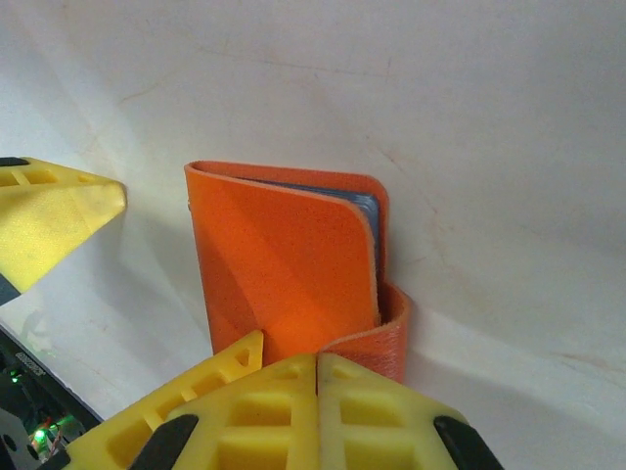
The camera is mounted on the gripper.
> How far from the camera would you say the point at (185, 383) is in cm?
10.4 centimetres
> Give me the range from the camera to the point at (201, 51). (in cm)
12.1 centimetres
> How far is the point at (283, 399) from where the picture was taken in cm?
7.2 centimetres
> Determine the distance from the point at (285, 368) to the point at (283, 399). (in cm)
1.1 centimetres
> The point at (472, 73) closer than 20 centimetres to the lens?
yes
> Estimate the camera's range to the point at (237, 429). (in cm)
6.0 centimetres
